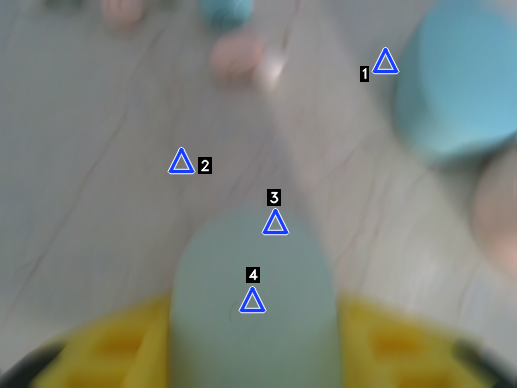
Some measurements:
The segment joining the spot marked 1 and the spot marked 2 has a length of 9.6 cm.
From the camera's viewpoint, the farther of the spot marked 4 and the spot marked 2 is the spot marked 2.
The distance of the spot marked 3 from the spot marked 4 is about 2.1 cm.
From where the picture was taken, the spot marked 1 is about 13.4 cm away.
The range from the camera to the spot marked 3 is 8.4 cm.
